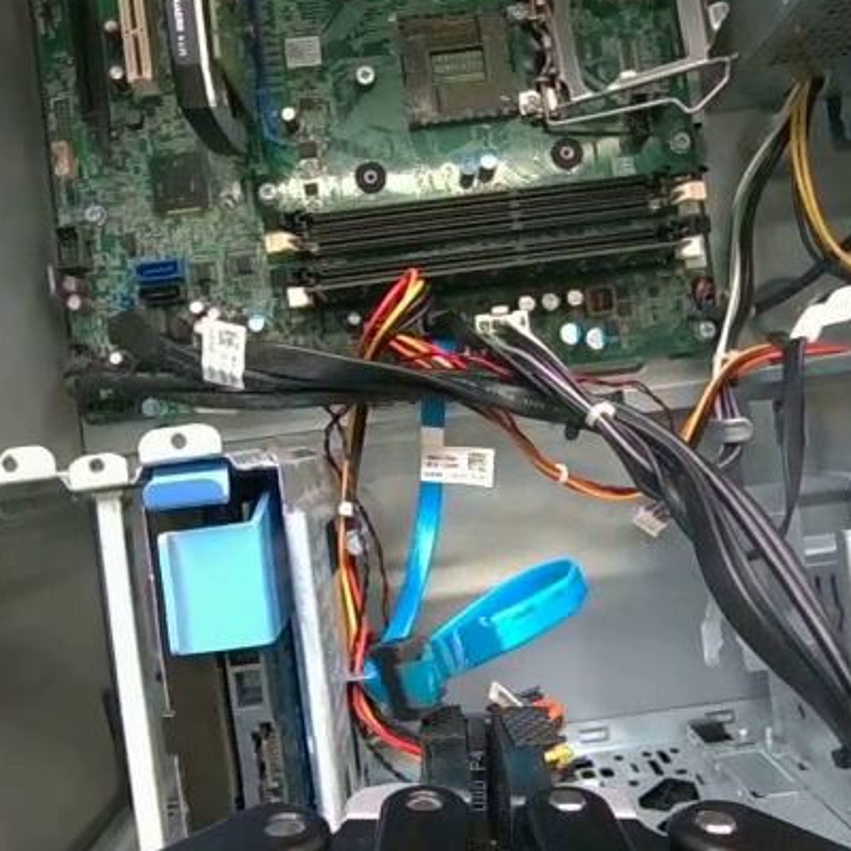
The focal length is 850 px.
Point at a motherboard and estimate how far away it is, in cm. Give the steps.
Location: (311, 98)
Opposite edges: (49, 136), (698, 136)
Size in pixels = 698 - 49 = 649 px
Actual size: about 24.6 cm
Depth = focal length * actual size / size in pixels = 850 * 24.6 / 649 = 32.2 cm
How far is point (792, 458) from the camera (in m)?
0.246
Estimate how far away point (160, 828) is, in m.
0.180
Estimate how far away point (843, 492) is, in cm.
24.1
